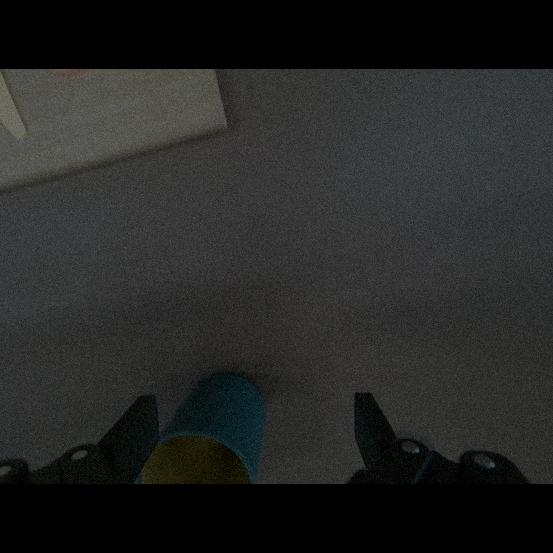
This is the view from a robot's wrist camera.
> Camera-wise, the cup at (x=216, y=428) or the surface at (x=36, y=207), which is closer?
The cup at (x=216, y=428)
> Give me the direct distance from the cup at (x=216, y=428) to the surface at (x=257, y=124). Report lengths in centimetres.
23.8 centimeters
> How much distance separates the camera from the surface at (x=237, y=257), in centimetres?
29.5 centimeters
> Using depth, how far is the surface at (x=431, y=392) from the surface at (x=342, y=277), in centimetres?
13.3 centimeters
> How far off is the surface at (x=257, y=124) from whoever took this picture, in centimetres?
27.8 centimeters
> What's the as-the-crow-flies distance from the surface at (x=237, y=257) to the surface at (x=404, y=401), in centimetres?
20.0 centimeters
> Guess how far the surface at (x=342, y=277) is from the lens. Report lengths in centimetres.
29.1 centimeters
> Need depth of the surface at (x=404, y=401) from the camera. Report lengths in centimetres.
30.3 centimeters
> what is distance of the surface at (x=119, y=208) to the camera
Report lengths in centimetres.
29.5 centimeters
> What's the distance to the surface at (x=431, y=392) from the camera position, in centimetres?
30.0 centimeters
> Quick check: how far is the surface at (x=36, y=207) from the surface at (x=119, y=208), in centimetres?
7.9 centimeters
